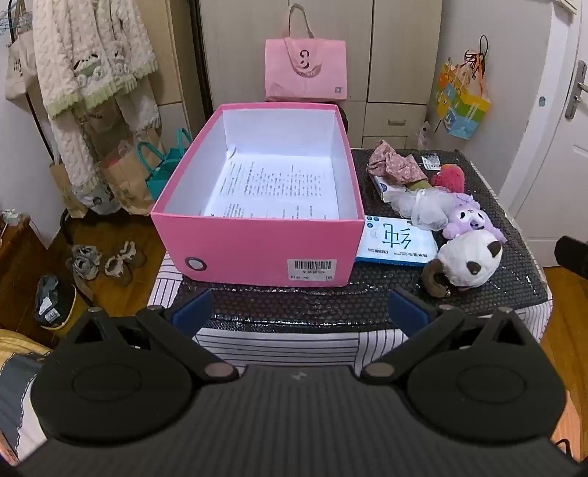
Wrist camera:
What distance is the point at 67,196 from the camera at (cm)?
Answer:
105.4 centimetres.
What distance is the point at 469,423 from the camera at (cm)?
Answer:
3.7 centimetres.
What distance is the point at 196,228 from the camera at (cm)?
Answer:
24.7 centimetres.
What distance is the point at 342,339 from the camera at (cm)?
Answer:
27.2 centimetres.
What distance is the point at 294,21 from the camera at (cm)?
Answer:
86.6 centimetres.
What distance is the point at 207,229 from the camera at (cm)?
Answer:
24.7 centimetres.
